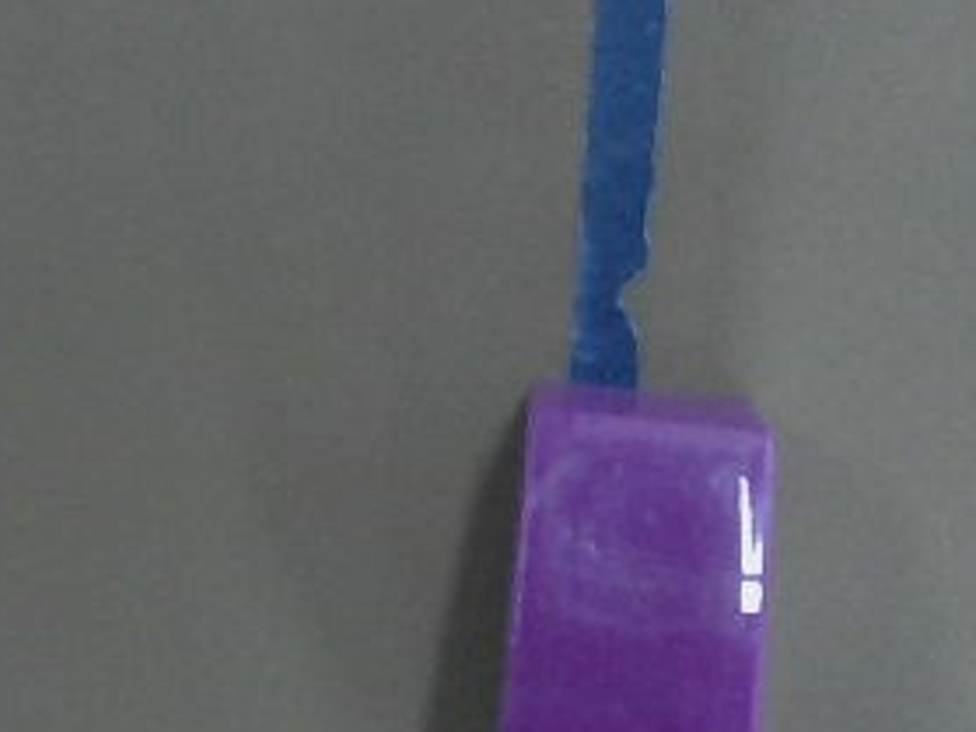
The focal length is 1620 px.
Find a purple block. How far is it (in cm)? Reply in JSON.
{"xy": [638, 593], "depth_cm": 19.3}
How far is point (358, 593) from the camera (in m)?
0.23
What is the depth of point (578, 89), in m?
0.22
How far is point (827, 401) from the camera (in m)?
0.22
